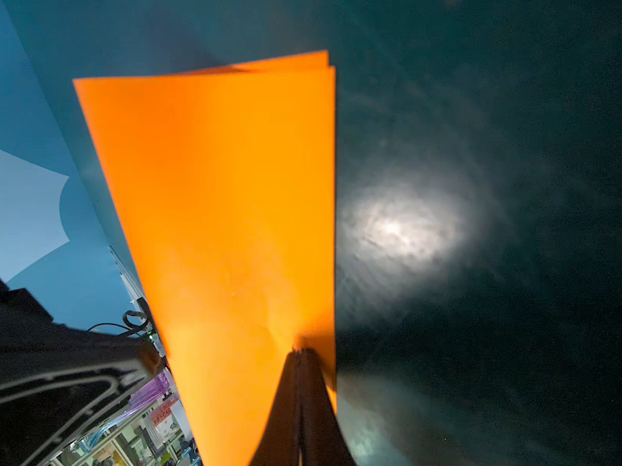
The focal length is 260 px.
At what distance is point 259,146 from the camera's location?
6.2 cm

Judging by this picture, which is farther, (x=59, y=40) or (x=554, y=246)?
(x=59, y=40)

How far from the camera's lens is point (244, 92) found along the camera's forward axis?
58 millimetres

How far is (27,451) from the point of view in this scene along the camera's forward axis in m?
0.095

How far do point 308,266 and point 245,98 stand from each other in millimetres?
43

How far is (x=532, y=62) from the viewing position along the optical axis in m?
0.031

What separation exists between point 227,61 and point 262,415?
14.1 cm

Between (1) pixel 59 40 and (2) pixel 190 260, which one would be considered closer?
(2) pixel 190 260

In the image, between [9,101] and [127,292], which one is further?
[127,292]

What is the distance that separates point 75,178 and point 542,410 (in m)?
0.689

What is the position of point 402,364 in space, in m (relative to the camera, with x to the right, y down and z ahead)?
(0.022, 0.030, 0.067)

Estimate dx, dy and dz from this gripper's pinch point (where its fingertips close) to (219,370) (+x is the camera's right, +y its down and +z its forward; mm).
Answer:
(-42, 23, 41)

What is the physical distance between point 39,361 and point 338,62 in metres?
0.121

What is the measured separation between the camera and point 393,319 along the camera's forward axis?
0.063 metres

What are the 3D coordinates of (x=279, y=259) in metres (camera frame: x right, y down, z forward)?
(-0.009, 0.007, 0.076)

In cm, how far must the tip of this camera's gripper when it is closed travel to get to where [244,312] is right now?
2.5

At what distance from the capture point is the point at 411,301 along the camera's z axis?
0.057 meters

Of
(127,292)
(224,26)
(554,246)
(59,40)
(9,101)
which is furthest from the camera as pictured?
(127,292)

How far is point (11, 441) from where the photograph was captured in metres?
0.095

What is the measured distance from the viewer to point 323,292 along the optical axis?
0.073m

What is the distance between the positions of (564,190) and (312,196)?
4.2 centimetres

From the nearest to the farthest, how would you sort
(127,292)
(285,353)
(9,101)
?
(285,353), (9,101), (127,292)

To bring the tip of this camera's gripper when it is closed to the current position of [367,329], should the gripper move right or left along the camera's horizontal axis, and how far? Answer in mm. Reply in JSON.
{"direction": "right", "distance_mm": 21}

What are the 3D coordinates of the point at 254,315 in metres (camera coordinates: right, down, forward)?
(-0.021, 0.028, 0.096)

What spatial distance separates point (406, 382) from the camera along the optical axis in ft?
0.223

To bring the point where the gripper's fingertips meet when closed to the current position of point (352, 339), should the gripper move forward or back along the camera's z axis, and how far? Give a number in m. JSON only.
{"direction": "back", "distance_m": 0.022}
